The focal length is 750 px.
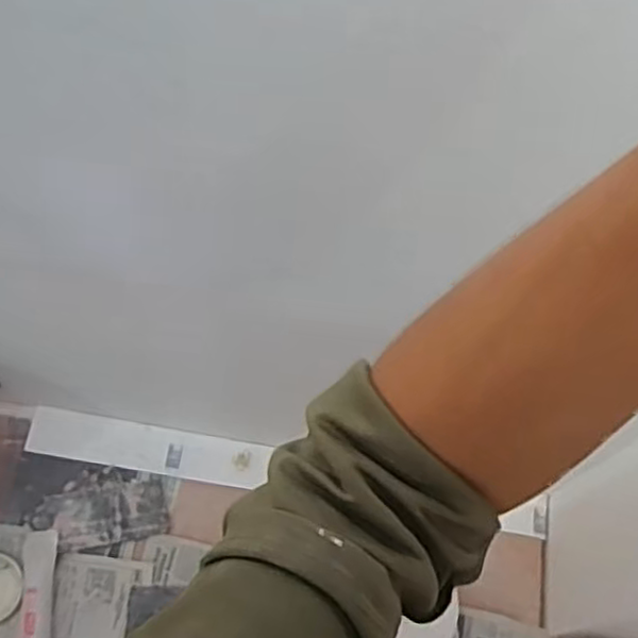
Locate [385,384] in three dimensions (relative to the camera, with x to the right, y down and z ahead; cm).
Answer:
(2.2, 2.3, 26.0)

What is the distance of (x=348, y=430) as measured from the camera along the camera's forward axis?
0.843ft

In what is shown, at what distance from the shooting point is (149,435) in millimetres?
1007

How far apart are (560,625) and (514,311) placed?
2.799 feet

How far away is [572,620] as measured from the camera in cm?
93.4

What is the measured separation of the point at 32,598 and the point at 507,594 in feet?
2.033

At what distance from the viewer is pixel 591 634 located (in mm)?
903

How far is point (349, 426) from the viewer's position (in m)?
0.258

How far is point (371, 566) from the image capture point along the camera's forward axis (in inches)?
9.48

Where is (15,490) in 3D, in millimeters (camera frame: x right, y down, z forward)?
(-399, 226, 936)

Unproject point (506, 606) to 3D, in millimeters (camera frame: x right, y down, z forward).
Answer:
(250, 387, 993)

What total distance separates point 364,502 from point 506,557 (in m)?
0.850

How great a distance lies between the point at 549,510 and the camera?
3.406ft

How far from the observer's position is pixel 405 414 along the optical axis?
9.86 inches

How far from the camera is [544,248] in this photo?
0.224m
